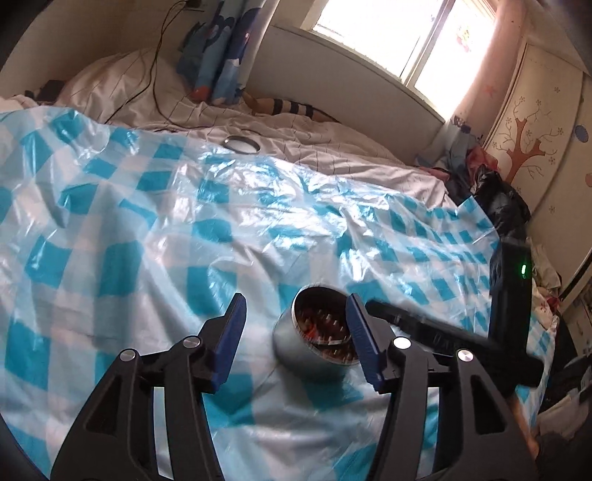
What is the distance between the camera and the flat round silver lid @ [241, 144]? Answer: 554 mm
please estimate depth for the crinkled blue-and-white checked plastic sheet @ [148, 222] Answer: 246 mm
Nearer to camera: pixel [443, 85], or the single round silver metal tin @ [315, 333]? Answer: The single round silver metal tin @ [315, 333]
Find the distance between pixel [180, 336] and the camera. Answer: 162 mm
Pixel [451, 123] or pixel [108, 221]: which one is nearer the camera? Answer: Pixel [108, 221]
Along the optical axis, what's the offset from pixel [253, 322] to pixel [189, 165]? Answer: 167 mm
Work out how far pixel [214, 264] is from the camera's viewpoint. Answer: 235 mm
